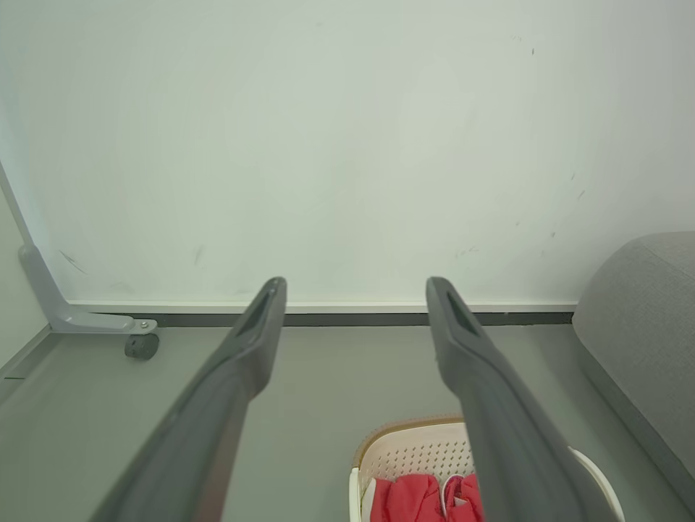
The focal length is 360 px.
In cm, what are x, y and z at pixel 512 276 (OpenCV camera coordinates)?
(37.1, 3.5, 78.1)

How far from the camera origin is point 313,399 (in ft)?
2.09

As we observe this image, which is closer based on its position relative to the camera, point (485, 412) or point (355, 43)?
point (485, 412)

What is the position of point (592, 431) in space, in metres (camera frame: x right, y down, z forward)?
(0.443, 0.306, 0.598)

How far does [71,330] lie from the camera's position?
68.2 centimetres

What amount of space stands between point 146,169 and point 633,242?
878 millimetres

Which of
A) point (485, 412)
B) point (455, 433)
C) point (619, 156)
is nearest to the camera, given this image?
point (485, 412)

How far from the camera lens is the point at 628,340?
21.99 inches

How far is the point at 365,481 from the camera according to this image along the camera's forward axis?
0.45 m

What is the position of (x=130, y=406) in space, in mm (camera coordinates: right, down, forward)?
(-383, 256, 605)

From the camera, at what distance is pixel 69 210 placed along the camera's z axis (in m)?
0.65

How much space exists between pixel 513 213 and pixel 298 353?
1.735ft

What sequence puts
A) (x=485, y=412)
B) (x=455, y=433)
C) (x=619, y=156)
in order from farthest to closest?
(x=619, y=156) > (x=455, y=433) > (x=485, y=412)

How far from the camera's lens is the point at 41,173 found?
2.021 ft

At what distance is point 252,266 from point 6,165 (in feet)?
1.47

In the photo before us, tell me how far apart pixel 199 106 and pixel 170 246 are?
0.902 feet

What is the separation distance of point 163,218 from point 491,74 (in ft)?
2.09

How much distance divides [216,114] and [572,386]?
0.84 metres

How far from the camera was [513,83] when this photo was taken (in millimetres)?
594

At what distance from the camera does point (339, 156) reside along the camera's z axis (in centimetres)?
63.7

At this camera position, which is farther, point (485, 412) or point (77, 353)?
point (77, 353)

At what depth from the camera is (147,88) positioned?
566 millimetres

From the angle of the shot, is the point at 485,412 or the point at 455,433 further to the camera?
the point at 455,433
